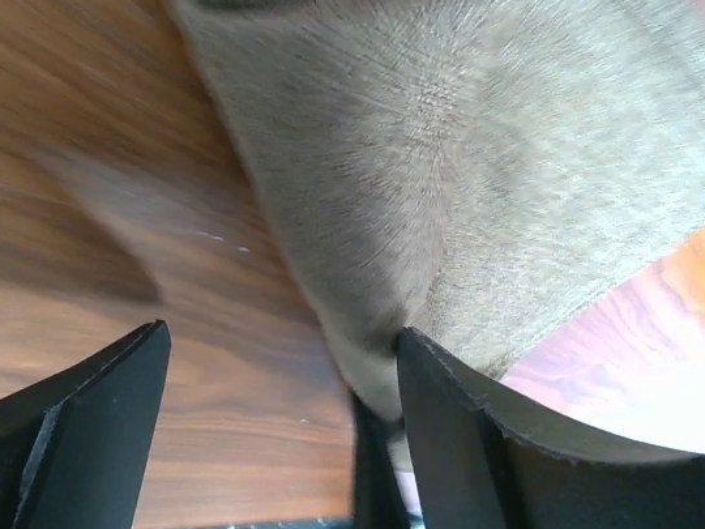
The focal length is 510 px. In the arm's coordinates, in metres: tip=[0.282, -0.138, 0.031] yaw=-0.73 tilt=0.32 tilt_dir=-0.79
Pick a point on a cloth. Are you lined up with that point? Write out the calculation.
Cloth: pixel (473, 118)
Spot straight below the gripper: (260, 279)
Offset right in the picture ≈ 0.060 m
Offset up in the picture ≈ 0.050 m
Picture right, in the arm's axes = (cos(yaw), sin(yaw)) = (cos(-0.73), sin(-0.73)) = (0.745, -0.667)
Picture up, in the arm's axes = (-sin(yaw), cos(yaw)) = (0.667, 0.745)
Move = offset right × picture right + offset up × picture up = 0.060 × (0.745, -0.667) + 0.050 × (0.667, 0.745) = (0.078, -0.003) m
Goal = tip + move = (0.282, -0.138) + (0.078, -0.003) = (0.360, -0.141) m
Distance to move = √(0.078² + (-0.003)²) = 0.078 m
Lined up (within 0.02 m)? 0.078 ≥ 0.02, so no
